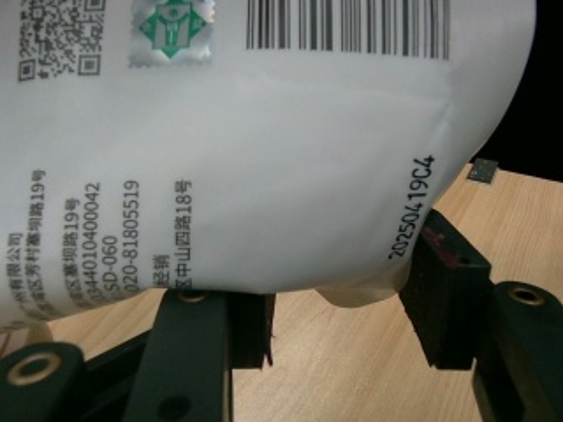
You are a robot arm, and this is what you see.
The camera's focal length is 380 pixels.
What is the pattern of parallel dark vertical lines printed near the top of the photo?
It is a barcode.
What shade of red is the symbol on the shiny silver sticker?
It's green, not red.
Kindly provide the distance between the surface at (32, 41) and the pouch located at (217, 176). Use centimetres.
Around 3.9 centimeters.
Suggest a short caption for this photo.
A robotic gripper's view of a printed package above a wood-grain tabletop.
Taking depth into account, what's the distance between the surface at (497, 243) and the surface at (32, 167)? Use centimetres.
Around 27.9 centimeters.
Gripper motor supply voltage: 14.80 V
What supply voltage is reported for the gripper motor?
The gripper motor supply voltage is 14.80 V.
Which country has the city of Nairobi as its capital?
Nairobi is the capital of Kenya.
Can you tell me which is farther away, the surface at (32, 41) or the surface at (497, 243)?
The surface at (497, 243).
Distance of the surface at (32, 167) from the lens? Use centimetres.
Around 6.5 centimeters.
